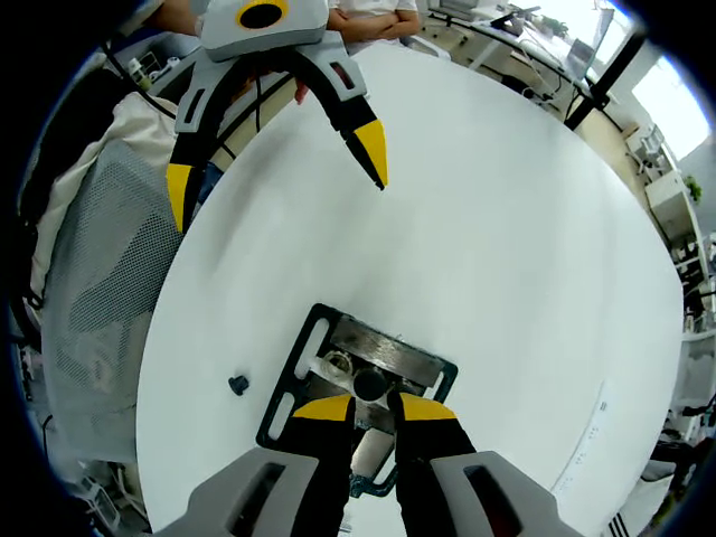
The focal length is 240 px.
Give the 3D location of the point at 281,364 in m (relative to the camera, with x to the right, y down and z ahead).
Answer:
(-0.078, 0.070, 0.190)

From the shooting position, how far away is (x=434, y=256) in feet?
0.69

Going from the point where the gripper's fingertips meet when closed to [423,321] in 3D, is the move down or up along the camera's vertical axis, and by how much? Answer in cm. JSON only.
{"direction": "up", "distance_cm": 3.0}

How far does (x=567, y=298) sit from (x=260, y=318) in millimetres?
333

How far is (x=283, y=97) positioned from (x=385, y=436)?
5.996 feet

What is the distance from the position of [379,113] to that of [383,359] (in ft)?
0.93

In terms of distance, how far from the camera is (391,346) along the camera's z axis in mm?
154

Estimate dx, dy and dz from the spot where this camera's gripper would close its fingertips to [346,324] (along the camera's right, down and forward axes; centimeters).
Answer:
(-2.0, -3.5, 2.9)

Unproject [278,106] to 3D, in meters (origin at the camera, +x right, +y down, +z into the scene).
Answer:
(-0.611, -1.177, 1.152)

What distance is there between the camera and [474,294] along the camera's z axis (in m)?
0.21

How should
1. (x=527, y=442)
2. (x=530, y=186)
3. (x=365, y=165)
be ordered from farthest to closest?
(x=530, y=186), (x=527, y=442), (x=365, y=165)

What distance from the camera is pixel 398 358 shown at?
0.498 feet

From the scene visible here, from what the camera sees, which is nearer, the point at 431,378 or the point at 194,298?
the point at 431,378

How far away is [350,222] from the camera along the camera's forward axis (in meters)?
0.21

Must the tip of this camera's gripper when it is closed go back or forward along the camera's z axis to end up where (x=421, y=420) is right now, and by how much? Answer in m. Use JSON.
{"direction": "back", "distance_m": 0.045}

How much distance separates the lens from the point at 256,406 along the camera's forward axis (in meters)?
0.18

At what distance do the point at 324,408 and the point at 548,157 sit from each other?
41.8cm

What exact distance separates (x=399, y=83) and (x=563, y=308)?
0.38 m

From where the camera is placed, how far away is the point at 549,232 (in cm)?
22.2

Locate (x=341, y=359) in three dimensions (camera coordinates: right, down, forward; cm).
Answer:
(-1.9, 4.9, 14.8)

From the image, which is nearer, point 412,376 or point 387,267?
point 412,376

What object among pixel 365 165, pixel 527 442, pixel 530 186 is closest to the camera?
pixel 365 165

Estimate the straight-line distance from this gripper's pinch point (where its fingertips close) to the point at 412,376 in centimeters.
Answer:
3.4

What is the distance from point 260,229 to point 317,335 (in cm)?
11.7

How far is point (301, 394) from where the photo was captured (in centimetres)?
18.0

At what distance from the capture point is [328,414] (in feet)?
0.27
